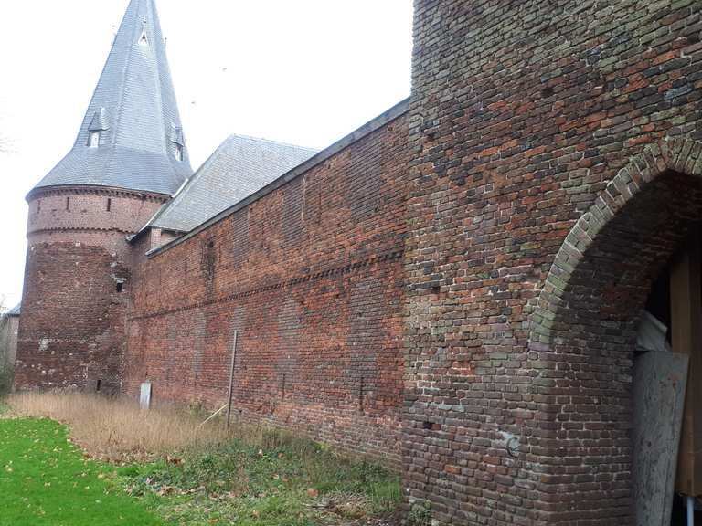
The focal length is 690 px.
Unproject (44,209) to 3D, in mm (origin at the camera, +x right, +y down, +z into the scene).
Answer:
(-12798, -2232, 28703)

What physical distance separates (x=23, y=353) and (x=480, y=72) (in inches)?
1016

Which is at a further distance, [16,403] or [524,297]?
[16,403]

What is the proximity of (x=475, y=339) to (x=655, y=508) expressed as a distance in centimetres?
205

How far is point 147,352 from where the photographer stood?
79.7 feet

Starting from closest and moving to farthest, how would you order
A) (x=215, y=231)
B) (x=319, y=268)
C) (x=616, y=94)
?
(x=616, y=94), (x=319, y=268), (x=215, y=231)

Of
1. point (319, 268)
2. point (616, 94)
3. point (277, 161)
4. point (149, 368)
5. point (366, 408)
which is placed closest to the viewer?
point (616, 94)

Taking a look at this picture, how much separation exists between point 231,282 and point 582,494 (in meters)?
12.5

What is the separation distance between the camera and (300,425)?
12.8m

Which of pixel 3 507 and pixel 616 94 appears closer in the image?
pixel 616 94

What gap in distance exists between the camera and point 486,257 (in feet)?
21.0

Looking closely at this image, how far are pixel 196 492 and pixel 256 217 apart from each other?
26.9 ft

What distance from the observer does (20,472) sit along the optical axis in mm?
10594

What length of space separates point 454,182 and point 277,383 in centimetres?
821

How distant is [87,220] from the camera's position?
28.1 m

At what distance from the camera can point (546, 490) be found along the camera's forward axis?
553 centimetres

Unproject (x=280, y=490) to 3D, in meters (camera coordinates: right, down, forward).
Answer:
(-0.91, 2.91, 8.79)

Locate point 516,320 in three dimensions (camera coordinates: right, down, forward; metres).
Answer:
(1.45, 0.51, 6.00)

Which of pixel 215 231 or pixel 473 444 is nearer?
pixel 473 444

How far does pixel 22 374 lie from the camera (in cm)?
2723

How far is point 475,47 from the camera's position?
6848 millimetres

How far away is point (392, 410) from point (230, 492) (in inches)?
100

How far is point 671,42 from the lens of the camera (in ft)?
16.5
